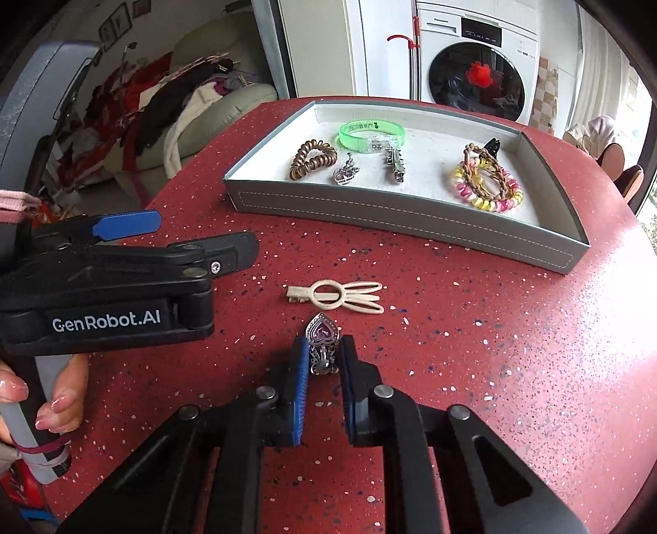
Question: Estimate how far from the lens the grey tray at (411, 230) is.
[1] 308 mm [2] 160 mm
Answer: 2

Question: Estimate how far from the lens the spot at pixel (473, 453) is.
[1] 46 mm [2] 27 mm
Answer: 1

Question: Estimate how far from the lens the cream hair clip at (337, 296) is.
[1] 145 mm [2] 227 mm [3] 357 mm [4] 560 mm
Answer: 1

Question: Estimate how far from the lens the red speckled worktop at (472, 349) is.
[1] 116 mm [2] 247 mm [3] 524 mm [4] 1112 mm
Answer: 1

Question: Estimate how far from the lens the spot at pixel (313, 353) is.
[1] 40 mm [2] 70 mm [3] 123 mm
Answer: 3

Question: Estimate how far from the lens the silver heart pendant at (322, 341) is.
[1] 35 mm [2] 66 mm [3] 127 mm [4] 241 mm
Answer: 3

